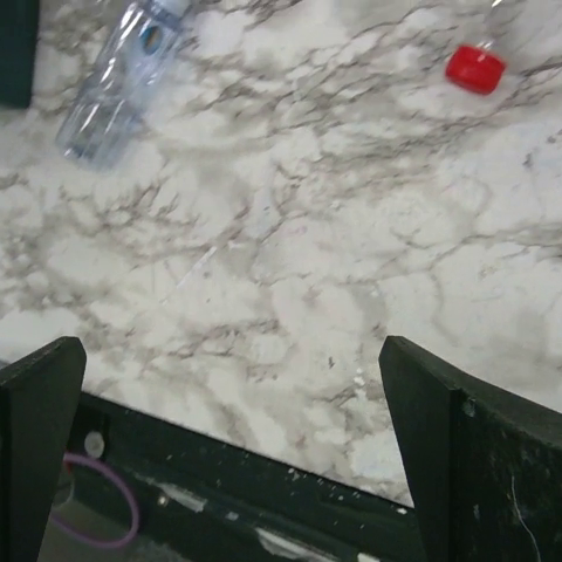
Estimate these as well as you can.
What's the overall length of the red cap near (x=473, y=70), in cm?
about 3.1 cm
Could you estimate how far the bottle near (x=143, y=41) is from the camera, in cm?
about 45.2 cm
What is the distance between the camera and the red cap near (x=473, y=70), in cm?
about 29.1 cm
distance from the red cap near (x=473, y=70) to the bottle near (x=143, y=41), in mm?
about 292 mm
